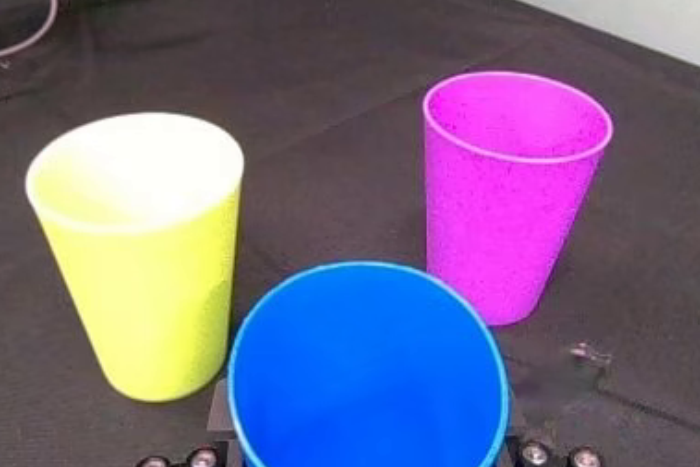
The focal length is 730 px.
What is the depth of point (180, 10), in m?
0.543
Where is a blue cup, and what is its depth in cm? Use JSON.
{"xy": [368, 388], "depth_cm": 18.3}
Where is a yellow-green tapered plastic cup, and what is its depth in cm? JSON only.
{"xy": [133, 194], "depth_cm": 24.8}
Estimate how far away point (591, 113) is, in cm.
25.8
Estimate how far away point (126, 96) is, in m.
0.428
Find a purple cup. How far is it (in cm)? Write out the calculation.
Position in the image: (512, 191)
Edge pixels: (426, 159), (571, 223)
Apparent span = √((571 − 426)² + (223 − 159)²) = 158 px
Real span ≈ 5.4 cm
Depth = focal length × real span / apparent span = 730 × 5.4 / 158 = 24.9 cm
